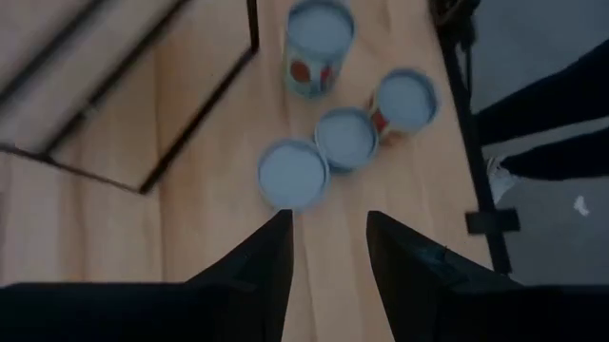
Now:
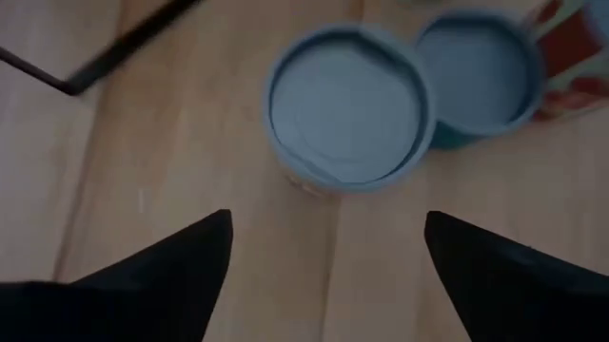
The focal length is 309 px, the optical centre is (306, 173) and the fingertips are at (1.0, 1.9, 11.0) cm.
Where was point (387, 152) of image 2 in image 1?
[313, 187]
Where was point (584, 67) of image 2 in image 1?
[389, 128]
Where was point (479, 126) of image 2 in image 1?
[355, 161]
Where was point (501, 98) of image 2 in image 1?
[362, 145]
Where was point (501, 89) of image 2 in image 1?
[362, 141]
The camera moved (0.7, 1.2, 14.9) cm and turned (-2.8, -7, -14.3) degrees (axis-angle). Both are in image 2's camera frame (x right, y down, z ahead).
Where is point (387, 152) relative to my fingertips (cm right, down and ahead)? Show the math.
Same point in image 1: (313, 187)
Lens distortion: small
With the camera's turn undone = (313, 187) rotated by (2.8, 7, 14.3) degrees = (349, 178)
Parallax in x = 349 - 387 = -38 px
Pixels from centre = 349 - 306 = 43 px
Depth = (focal length · move right - pixels from centre · move ahead) / parallax = (309 · 0.7 - 43 · 14.9) / (-38) = (216.3 - 640.7) / (-38) = -424.4 / (-38) = 11.2 cm
Right of the camera = (x - centre x) · depth / focal length = (387 - 306) · 11.2 / 309 = 2.9 cm
Down from the camera = (y - centre y) · depth / focal length = (152 - 173) · 11.2 / 309 = -0.8 cm
Offset = (right, down, depth) - fingertips = (2.9, -0.8, 11.2) - (1.0, 1.9, 11.0) = (1.9, -2.7, 0.2) cm
If I closed now, would that point be between the fingertips? no
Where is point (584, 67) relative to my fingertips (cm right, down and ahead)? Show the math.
Same point in image 1: (389, 128)
Lens distortion: small
With the camera's turn undone = (389, 128) rotated by (2.8, 7, 14.3) degrees = (443, 138)
Parallax in x = 443 - 584 = -141 px
Pixels from centre = 443 - 306 = 137 px
Depth = (focal length · move right - pixels from centre · move ahead) / parallax = (309 · 0.7 - 137 · 14.9) / (-141) = (216.3 - 2041.3) / (-141) = -1825 / (-141) = 12.9 cm
Right of the camera ≈ 11.8 cm
Down from the camera ≈ -4.5 cm
Offset = (right, down, depth) - fingertips = (11.8, -4.5, 12.9) - (1.0, 1.9, 11.0) = (10.8, -6.4, 1.9) cm
If I closed now, would that point be between the fingertips? no
